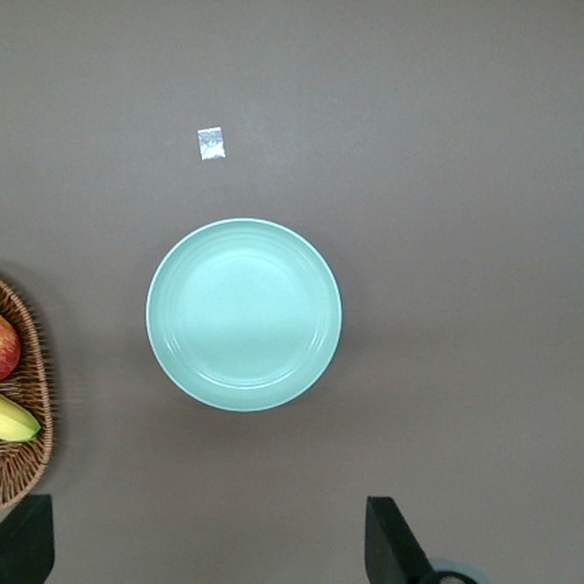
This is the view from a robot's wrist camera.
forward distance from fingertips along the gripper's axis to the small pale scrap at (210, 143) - 15.2 inches
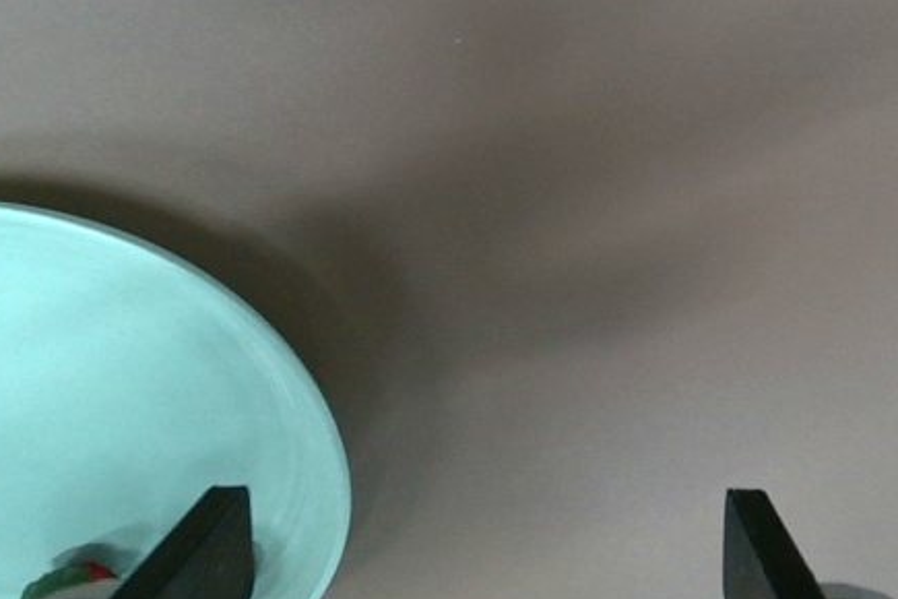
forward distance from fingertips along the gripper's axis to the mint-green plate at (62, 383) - 3.1 inches
